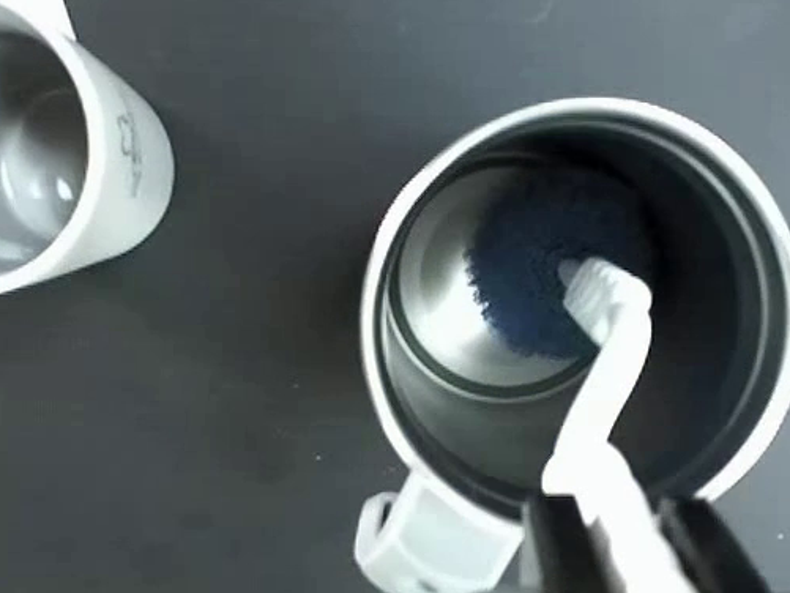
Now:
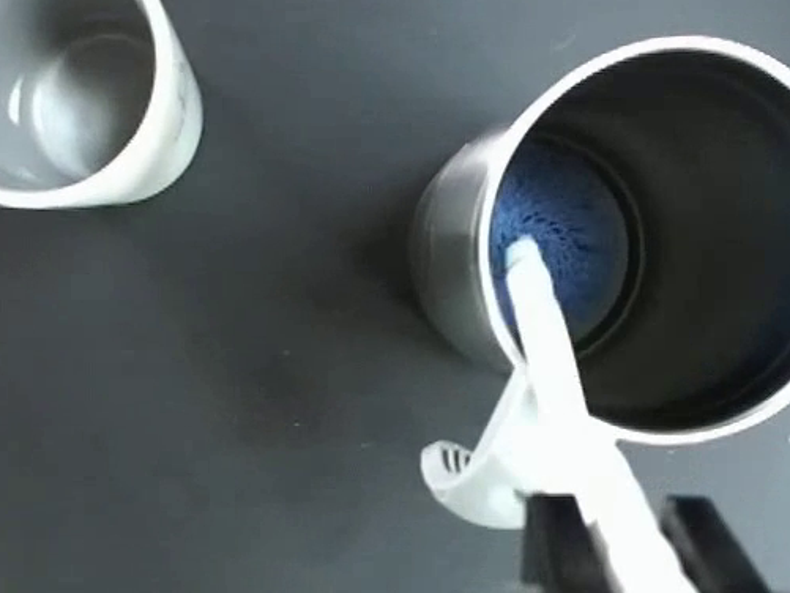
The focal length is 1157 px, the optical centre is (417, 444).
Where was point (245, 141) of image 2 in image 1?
[224, 174]
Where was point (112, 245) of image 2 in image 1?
[102, 303]
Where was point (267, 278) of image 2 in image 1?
[263, 313]
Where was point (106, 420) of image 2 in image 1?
[124, 481]
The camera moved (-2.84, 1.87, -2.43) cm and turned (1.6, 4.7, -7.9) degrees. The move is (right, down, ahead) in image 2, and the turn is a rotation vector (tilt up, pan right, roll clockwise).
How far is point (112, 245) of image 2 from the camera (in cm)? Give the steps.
In image 1: (102, 303)
Lens distortion: small
Corrected for the turn = (102, 303) rotated by (-1.6, -4.7, 7.9) degrees = (20, 283)
Disparity in x = 20 − 112 = -92 px
Pixels from centre = 20 − 417 = -397 px
Depth = (focal length × move right − pixels from centre × move ahead) ÷ disparity = (1157 × (-2.84) − (-397) × (-2.43)) ÷ (-92) = (-3285.88 − 964.71) ÷ (-92) = -4250.59 ÷ (-92) = 46.2 cm
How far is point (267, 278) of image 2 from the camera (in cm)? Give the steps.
In image 1: (263, 313)
Lens distortion: small
Corrected for the turn = (263, 313) rotated by (-1.6, -4.7, 7.9) degrees = (184, 317)
Disparity in x = 184 − 267 = -83 px
Pixels from centre = 184 − 417 = -233 px
Depth = (focal length × move right − pixels from centre × move ahead) ÷ disparity = (1157 × (-2.84) − (-233) × (-2.43)) ÷ (-83) = (-3285.88 − 566.19) ÷ (-83) = -3852.07 ÷ (-83) = 46.4 cm
